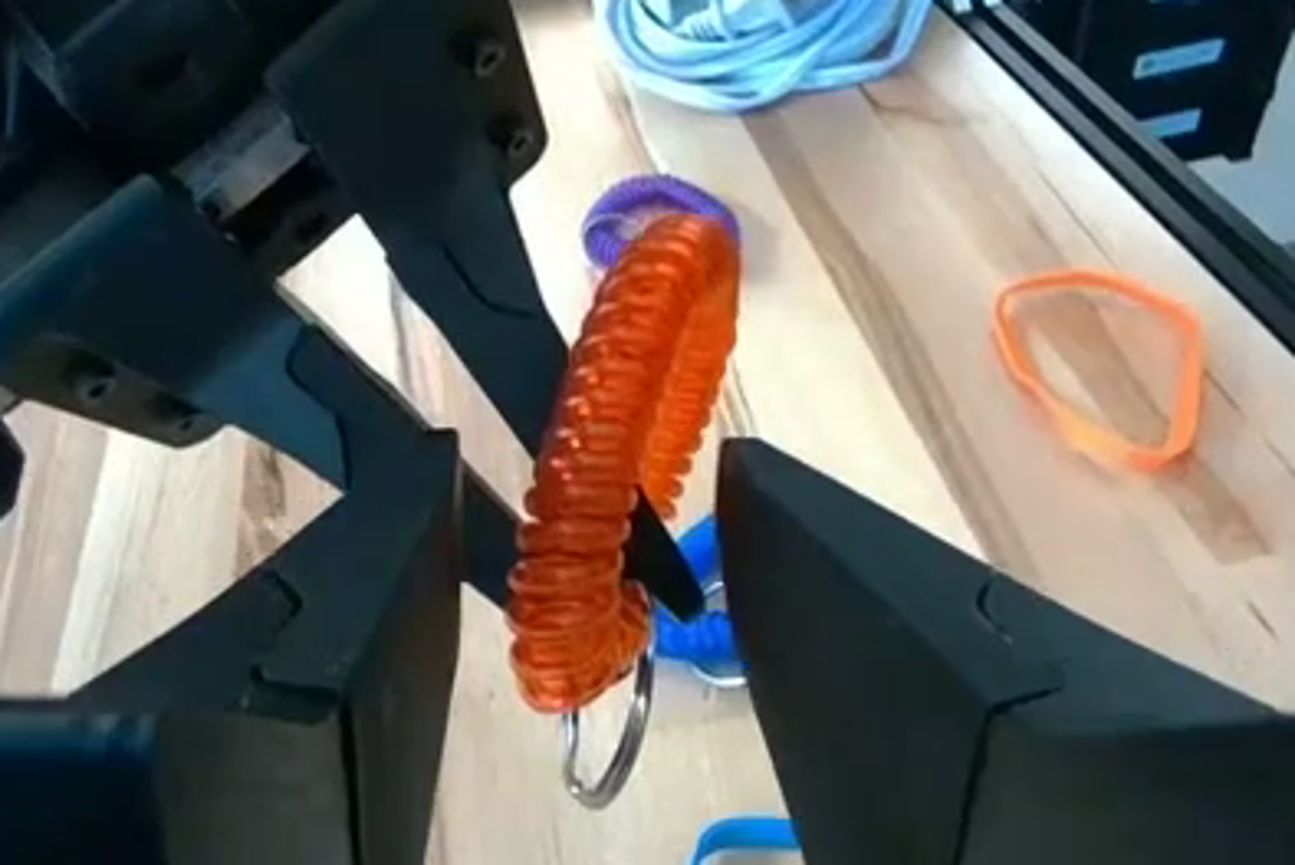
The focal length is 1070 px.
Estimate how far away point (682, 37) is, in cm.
39.5
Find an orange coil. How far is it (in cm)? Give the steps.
Position in the image: (659, 333)
Edge pixels: (546, 708), (689, 215)
Span in the image = √((689 − 546)² + (708 − 215)²) = 513 px
Actual span ≈ 5.3 cm
Distance = focal length × actual span / span in the image = 1070 × 5.3 / 513 = 11.1 cm
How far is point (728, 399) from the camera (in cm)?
28.7
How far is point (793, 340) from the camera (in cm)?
30.0
